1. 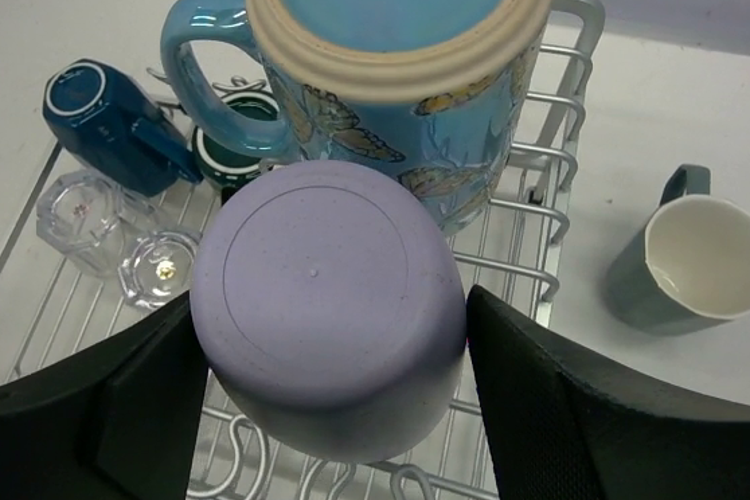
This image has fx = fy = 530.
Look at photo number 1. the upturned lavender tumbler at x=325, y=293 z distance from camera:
11.5 cm
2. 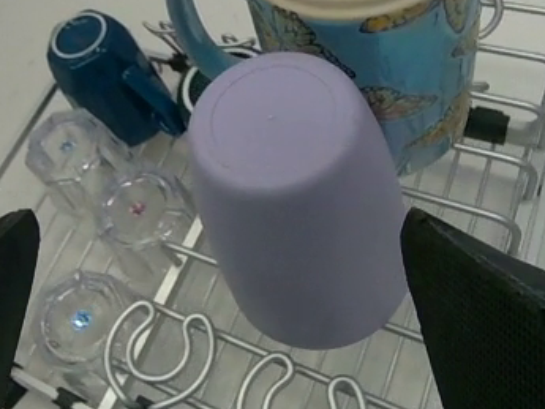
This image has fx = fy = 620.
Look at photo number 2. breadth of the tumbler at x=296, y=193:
6.2 cm
